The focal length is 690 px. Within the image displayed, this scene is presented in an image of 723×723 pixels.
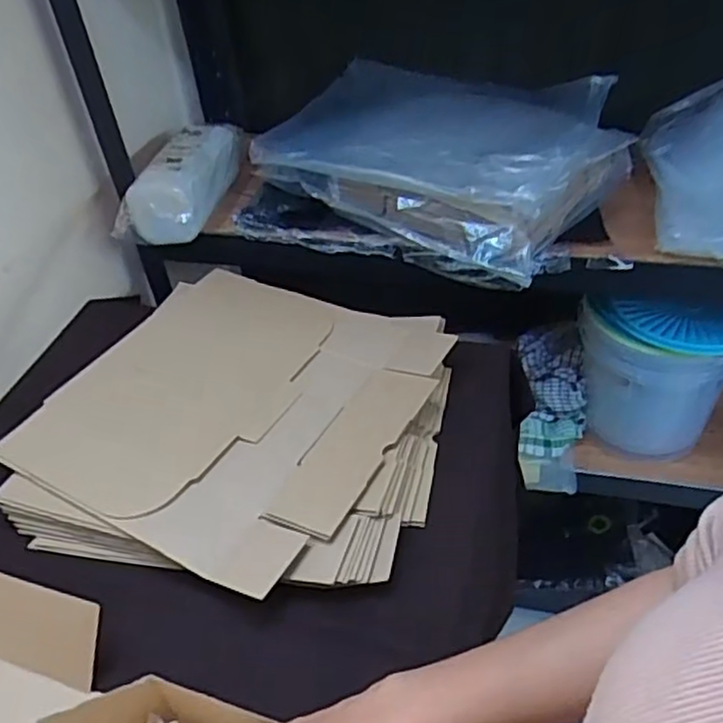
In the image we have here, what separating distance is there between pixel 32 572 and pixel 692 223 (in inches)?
29.77

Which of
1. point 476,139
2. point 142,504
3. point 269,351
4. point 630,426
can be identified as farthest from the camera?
point 630,426

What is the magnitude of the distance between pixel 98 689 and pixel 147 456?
20.4 cm

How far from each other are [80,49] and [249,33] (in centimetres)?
34.0

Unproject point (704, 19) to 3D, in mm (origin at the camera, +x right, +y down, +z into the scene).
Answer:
(485, -483, 979)

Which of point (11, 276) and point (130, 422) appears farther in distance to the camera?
point (11, 276)

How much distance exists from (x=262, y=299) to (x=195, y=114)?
0.418m

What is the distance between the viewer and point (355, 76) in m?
0.946

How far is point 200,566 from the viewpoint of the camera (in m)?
0.567

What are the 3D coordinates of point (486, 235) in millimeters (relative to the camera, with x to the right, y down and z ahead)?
(134, -134, 740)

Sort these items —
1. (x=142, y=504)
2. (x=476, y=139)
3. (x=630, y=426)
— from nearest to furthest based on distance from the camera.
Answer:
(x=142, y=504) < (x=476, y=139) < (x=630, y=426)

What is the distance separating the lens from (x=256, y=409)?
2.275 ft

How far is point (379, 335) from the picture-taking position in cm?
78.0

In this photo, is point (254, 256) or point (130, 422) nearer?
point (130, 422)

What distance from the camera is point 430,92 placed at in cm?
95.3

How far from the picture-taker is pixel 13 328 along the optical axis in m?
0.808

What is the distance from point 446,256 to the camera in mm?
784

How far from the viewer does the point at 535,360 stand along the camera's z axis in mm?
1080

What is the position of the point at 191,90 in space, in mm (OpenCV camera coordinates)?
(-251, -401, 1032)

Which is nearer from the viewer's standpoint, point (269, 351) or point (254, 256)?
point (269, 351)

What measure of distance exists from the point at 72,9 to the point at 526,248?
53.2cm

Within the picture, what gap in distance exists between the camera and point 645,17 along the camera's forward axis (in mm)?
1107

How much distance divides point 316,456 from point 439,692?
30.6 centimetres
